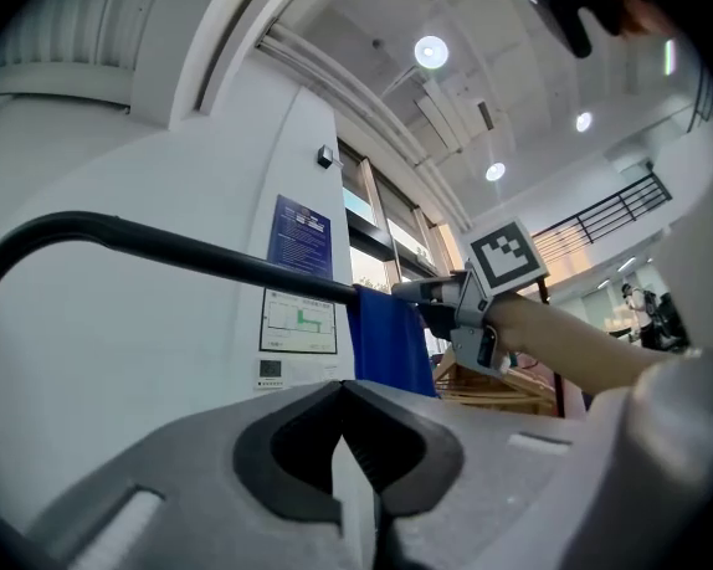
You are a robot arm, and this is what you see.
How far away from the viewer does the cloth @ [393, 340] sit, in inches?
9.1
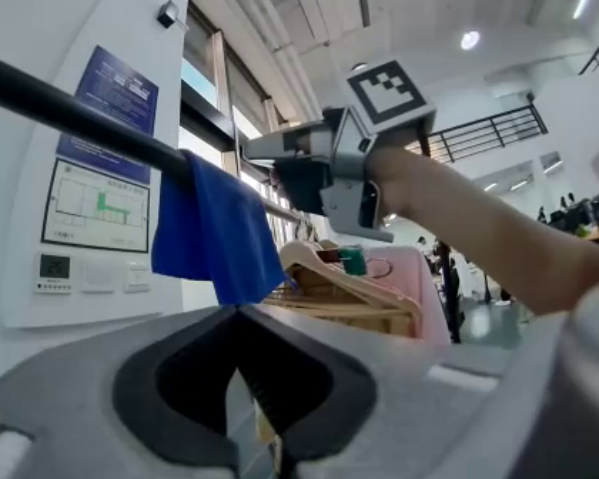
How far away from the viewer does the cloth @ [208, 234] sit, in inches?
6.9
